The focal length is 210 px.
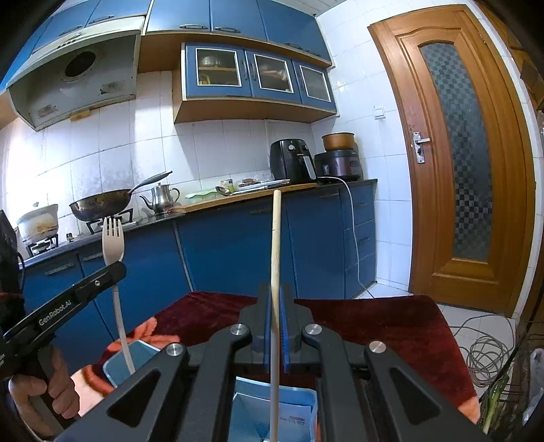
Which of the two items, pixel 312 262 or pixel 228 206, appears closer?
pixel 228 206

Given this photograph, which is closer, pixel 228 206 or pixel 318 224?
pixel 228 206

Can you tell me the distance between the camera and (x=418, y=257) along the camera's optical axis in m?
1.057

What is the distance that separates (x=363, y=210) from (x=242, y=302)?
1086 mm

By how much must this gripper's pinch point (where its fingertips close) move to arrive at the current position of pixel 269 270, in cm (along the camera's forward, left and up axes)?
(76.2, 1.7, -11.2)

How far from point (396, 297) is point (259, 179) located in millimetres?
1192

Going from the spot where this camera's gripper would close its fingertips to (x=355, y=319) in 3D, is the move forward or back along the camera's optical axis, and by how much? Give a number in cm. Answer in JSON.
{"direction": "forward", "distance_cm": 18.1}

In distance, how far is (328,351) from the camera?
0.216 feet

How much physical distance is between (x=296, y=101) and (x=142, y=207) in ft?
3.608

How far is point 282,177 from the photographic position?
1.155 meters

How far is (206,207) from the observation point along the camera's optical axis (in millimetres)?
705

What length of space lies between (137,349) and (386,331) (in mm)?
335

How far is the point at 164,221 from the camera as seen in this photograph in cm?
61.7

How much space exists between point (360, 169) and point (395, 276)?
81.2 centimetres

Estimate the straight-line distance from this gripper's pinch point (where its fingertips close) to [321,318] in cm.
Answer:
24.7

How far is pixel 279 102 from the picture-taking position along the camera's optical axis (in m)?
1.048

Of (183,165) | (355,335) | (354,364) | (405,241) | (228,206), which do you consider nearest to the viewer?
(354,364)

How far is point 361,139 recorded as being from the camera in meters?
1.260

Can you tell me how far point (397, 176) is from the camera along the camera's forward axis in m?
1.128

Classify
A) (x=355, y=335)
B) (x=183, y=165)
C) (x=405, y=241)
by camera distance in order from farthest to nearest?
(x=405, y=241) > (x=183, y=165) > (x=355, y=335)

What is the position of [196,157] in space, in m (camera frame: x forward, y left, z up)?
(1.127, 0.456, 0.466)

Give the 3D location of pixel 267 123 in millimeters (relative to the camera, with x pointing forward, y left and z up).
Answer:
(1352, 39, 807)

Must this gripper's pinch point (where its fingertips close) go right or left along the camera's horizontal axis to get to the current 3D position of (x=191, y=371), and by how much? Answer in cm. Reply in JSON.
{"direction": "left", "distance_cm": 3.2}

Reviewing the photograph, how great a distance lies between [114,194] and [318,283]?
1063 mm

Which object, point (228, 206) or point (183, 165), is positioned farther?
point (183, 165)

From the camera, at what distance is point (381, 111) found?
1044 millimetres

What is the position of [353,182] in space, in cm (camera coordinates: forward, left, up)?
(113.2, -47.0, 31.3)
